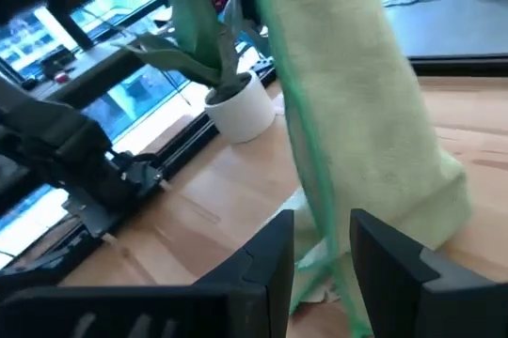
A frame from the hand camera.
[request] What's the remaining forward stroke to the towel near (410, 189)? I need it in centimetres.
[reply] 7.4 cm
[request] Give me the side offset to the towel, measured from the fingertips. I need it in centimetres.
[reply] right: 6.1 cm
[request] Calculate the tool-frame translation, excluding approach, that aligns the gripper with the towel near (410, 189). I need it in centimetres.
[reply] right: 6.1 cm, down: 2.0 cm
